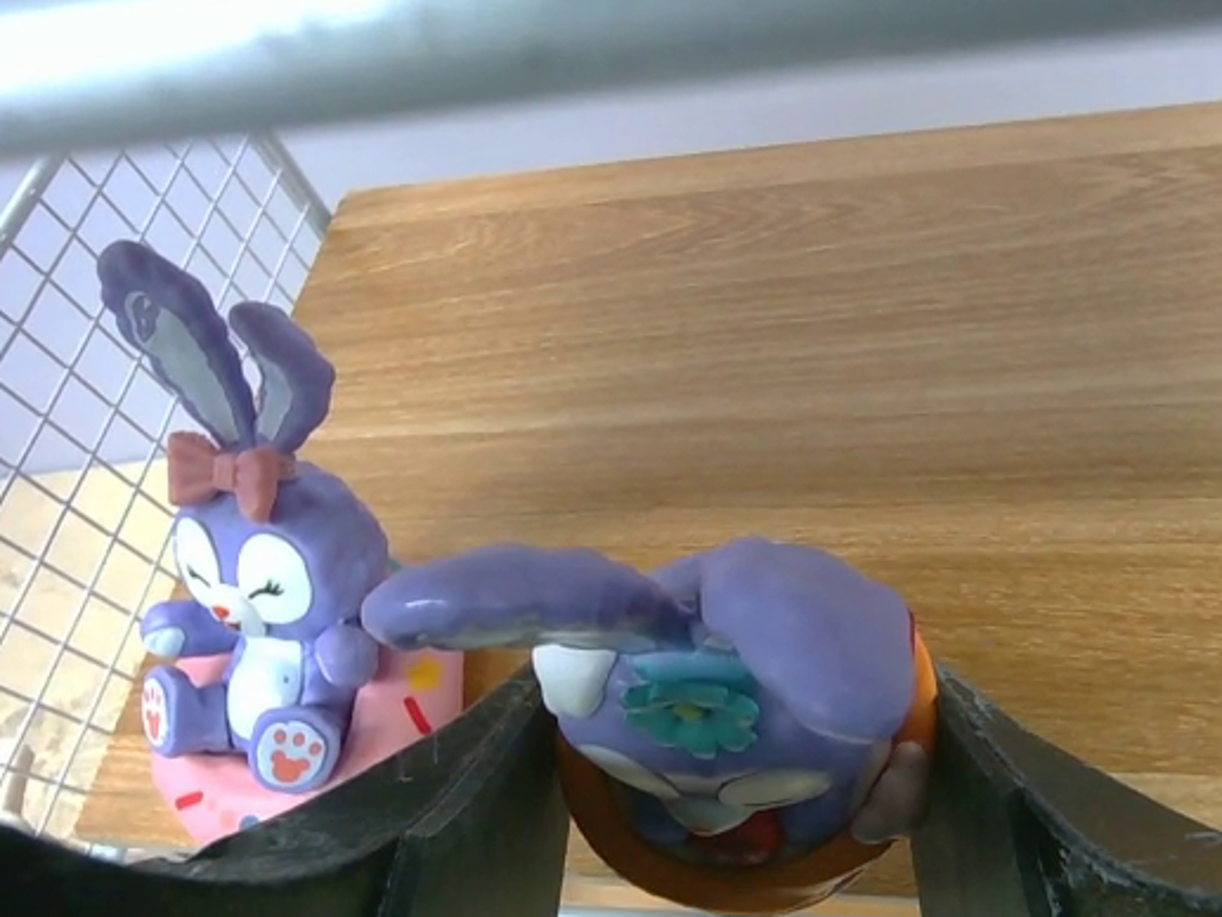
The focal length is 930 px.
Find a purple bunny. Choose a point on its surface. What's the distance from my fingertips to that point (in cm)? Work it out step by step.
Where the fingertips would meet: at (740, 672), depth ≈ 14.9 cm
Purple bunny: at (282, 551), depth ≈ 15.2 cm
Forward = object depth − fingertip depth = 15.2 − 14.9 = 0.3 cm
Right of the fingertips ≈ -7.5 cm
Down from the fingertips ≈ -1.9 cm
Distance = √(forward² + right² + down²) = √(0.3² + (-7.5)² + (-1.9)²) = 7.7 cm
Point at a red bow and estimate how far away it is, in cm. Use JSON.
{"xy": [202, 473], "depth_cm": 15.2}
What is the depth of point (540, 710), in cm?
11.6
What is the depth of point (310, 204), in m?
0.267
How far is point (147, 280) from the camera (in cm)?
14.1
